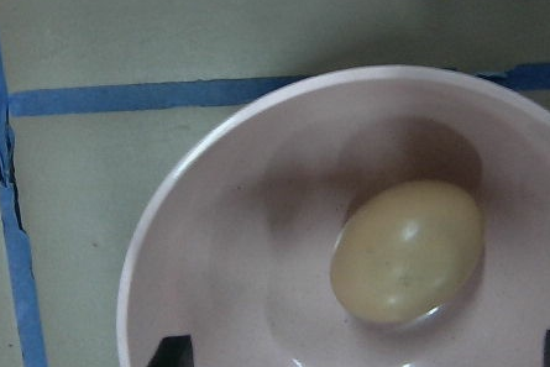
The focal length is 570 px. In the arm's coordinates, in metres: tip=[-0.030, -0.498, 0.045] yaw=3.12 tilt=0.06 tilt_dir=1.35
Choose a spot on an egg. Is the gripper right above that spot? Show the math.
Egg: at (392, 271)
Spot straight below the gripper: (358, 304)
Gap right in the image ~ 0.011 m
Gap up in the image ~ 0.012 m
Image right, in the arm's axes = (cos(yaw), sin(yaw)) = (cos(3.12), sin(3.12)) = (-1.000, 0.022)
Image up, in the arm's axes = (-sin(yaw), cos(yaw)) = (-0.022, -1.000)
Move = gap right * image right + gap up * image up = 0.011 * (-1.000, 0.022) + 0.012 * (-0.022, -1.000) = (-0.011, -0.012) m
New position = tip + move = (-0.030, -0.498) + (-0.011, -0.012) = (-0.041, -0.510) m
Distance to move = sqrt((-0.011)**2 + (-0.012)**2) = 0.016 m
Lined up (within 0.02 m)? 0.016 < 0.02, so yes
